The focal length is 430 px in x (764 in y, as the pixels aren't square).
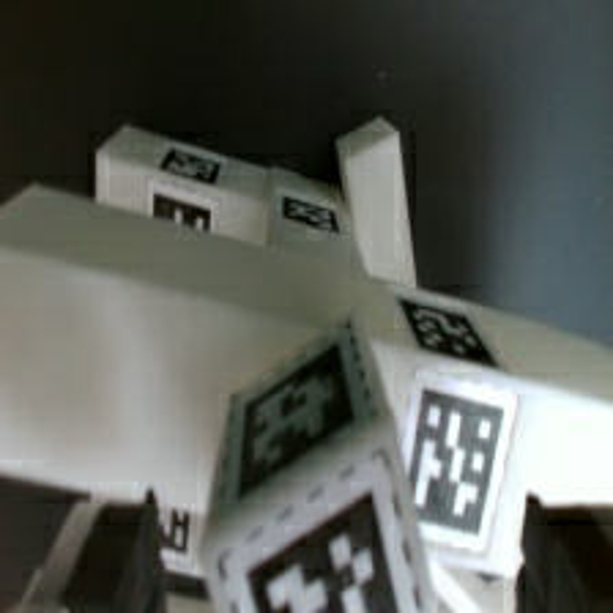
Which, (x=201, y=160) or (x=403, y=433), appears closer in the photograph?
(x=403, y=433)

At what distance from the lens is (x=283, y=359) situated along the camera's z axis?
3.84 inches

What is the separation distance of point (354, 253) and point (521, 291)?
0.106 meters

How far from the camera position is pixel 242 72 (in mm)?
180

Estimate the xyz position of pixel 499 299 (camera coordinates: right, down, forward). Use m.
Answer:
(0.090, -0.001, 0.206)

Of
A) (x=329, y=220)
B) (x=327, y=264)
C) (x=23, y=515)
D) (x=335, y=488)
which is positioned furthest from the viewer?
(x=23, y=515)

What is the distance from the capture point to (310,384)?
0.083 m

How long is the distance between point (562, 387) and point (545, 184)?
0.112 meters

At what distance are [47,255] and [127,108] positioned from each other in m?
0.097

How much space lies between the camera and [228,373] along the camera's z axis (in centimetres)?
9.8

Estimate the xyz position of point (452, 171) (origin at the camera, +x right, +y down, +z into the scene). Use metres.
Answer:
(0.063, -0.033, 0.193)

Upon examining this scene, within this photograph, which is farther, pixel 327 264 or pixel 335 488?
pixel 327 264

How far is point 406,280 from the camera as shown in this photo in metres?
0.168

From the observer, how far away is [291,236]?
0.141 metres

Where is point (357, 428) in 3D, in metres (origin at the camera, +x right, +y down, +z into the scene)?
(0.007, 0.011, 0.068)

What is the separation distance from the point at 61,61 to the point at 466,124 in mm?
170

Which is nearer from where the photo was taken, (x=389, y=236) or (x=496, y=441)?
(x=496, y=441)

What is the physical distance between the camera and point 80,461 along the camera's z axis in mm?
100

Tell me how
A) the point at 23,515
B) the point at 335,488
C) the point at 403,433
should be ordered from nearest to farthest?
the point at 335,488, the point at 403,433, the point at 23,515

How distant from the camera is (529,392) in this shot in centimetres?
10.3

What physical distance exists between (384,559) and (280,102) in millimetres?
138

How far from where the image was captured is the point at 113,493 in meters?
0.101
